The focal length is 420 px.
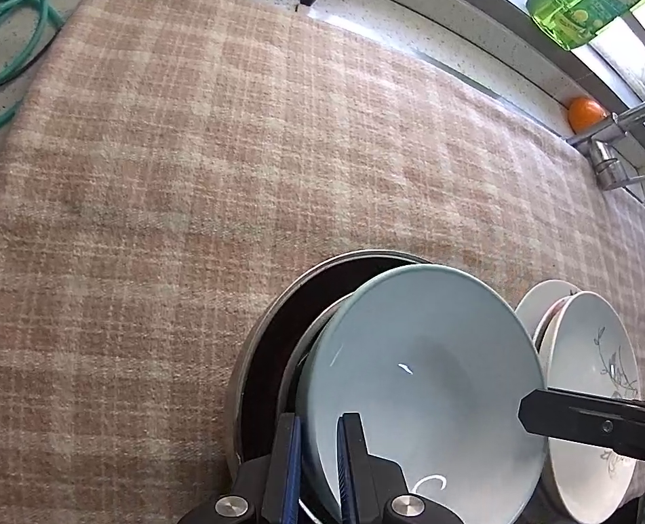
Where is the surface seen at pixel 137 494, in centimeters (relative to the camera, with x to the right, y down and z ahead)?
(-9.0, 10.8, 16.2)

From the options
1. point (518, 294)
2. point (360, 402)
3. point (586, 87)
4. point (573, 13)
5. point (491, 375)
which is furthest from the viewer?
point (586, 87)

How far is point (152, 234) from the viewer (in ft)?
0.68

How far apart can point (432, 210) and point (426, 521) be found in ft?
0.83

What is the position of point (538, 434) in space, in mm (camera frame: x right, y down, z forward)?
(91, 69, 146)

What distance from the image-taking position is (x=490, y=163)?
35.0 centimetres

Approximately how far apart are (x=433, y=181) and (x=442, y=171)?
1.7cm

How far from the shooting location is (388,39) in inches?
16.01

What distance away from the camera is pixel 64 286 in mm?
179

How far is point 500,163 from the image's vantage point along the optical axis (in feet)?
1.18

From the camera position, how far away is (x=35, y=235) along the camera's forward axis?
178 millimetres

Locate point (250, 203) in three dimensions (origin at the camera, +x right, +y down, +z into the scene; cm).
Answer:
(-4.1, -3.4, 23.5)

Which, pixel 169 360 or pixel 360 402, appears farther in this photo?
pixel 169 360

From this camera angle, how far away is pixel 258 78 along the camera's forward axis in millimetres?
269

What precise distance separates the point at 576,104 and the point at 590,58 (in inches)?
3.98

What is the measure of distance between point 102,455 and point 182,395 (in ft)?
0.17

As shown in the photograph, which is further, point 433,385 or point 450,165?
point 450,165

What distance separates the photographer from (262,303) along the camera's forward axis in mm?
221

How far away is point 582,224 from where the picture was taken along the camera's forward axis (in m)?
0.41

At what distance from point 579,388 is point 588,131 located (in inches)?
14.09

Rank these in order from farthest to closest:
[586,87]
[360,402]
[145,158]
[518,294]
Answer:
[586,87] > [518,294] > [145,158] > [360,402]

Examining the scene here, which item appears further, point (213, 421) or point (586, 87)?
point (586, 87)

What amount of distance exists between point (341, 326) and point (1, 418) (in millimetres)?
166
